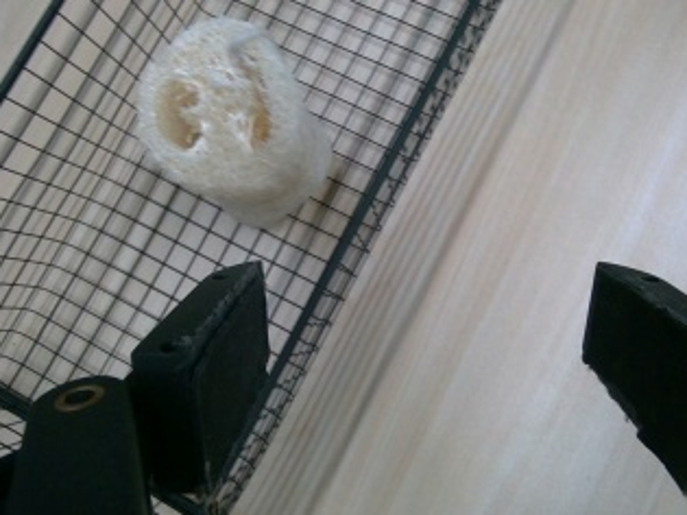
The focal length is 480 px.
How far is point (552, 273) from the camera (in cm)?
23.2
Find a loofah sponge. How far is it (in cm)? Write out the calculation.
Pixel: (230, 134)
Edge pixels: (166, 172), (294, 81)
Span in pixels = √((294 − 166)² + (172 − 81)²) = 157 px
Physical span ≈ 5.7 cm
Distance from the camera = focal length × physical span ÷ span in pixels = 480 × 5.7 ÷ 157 = 17.4 cm
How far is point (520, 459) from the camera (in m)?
0.224
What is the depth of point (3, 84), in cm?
17.8
